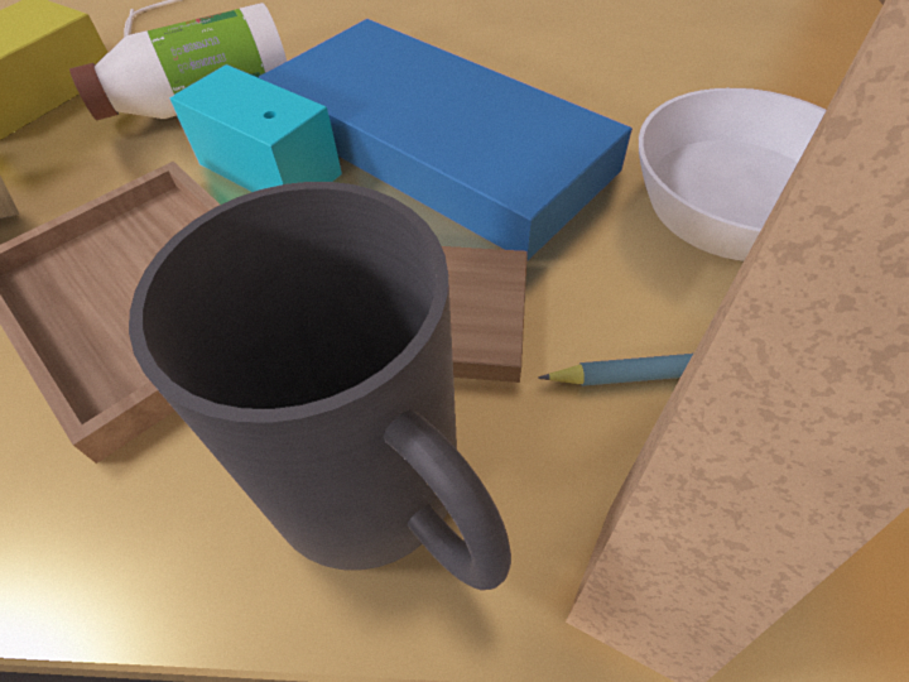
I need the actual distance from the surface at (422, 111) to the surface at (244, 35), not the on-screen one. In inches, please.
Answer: 5 inches
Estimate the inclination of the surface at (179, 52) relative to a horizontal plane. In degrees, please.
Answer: 43 deg
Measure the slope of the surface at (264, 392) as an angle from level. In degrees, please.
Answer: 90 deg
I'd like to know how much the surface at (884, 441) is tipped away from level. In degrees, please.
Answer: 78 deg
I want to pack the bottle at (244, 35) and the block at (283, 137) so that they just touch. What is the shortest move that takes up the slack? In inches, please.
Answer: 1 inch
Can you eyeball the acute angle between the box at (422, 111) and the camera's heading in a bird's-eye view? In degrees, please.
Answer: 48 deg
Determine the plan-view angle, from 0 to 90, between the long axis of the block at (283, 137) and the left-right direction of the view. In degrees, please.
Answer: 35 deg
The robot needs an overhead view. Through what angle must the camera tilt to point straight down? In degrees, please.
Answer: 36 deg
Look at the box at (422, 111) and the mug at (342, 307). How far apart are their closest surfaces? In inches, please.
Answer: 4 inches
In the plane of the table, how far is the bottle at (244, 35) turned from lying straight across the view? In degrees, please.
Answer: 27 deg
